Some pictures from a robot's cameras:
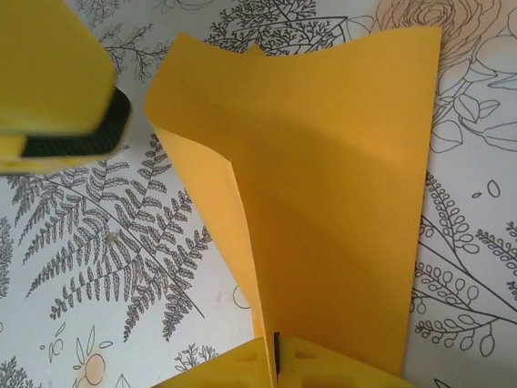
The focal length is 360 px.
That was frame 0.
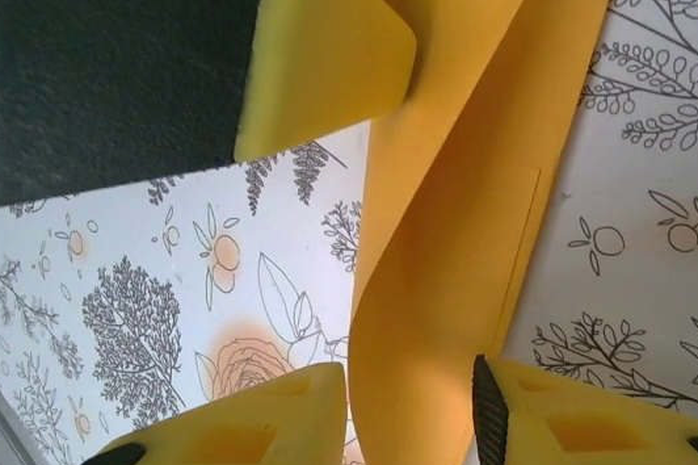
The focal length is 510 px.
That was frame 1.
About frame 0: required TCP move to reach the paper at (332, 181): Right 17 millimeters / up 37 millimeters / forward 30 millimeters.
